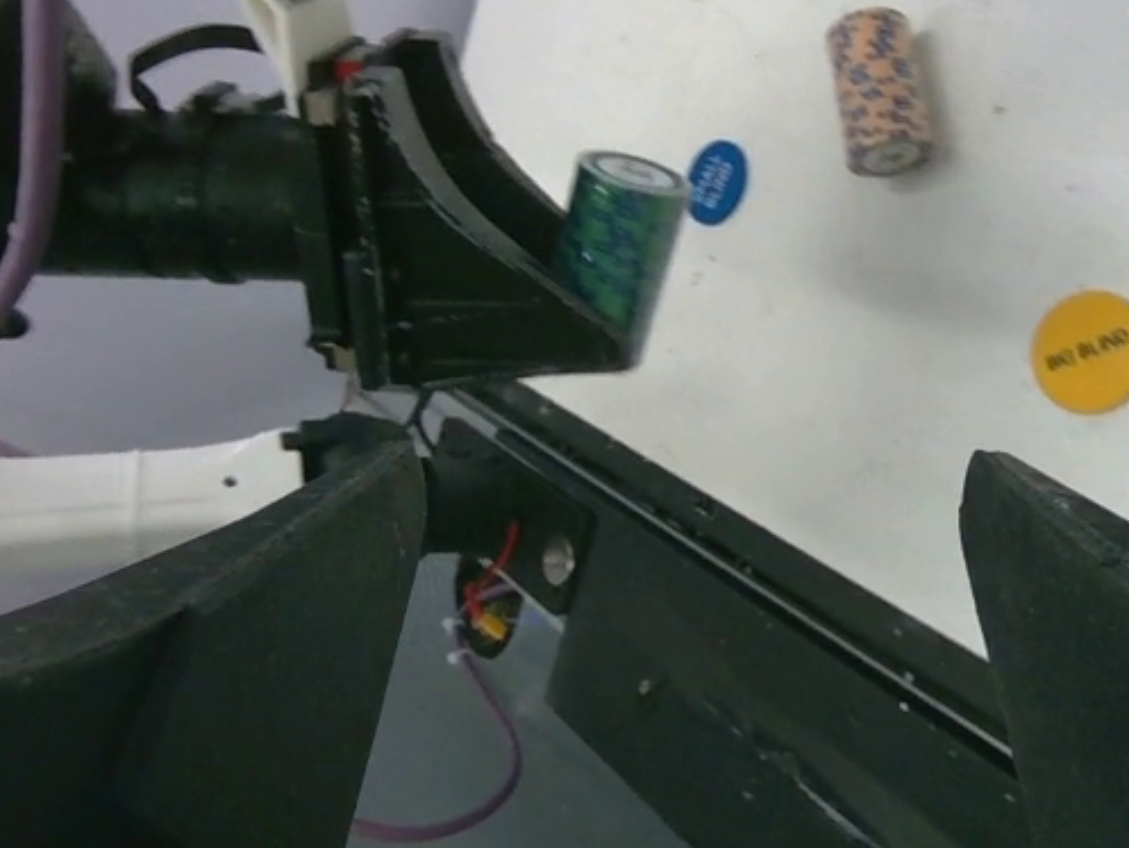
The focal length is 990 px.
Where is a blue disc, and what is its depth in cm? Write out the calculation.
Position in the image: (721, 169)
Endpoints: (716, 142), (716, 223)
Size in the image = 223 - 142 = 81 px
Physical size ≈ 4.8 cm
Depth = focal length * physical size / size in the image = 990 * 4.8 / 81 = 58.7 cm
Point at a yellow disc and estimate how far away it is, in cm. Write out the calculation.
Position in the image: (1089, 339)
Endpoints: (1091, 292), (1091, 412)
Size in the image = 412 - 292 = 120 px
Physical size ≈ 4.7 cm
Depth = focal length * physical size / size in the image = 990 * 4.7 / 120 = 38.8 cm
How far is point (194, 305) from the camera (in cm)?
79.2
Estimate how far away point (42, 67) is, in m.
0.257
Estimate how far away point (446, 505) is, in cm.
62.4
